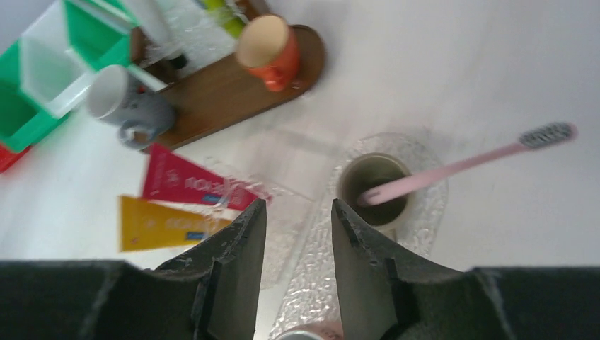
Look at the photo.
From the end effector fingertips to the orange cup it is 0.224 meters.
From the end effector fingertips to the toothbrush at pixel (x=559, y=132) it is 0.131 meters.
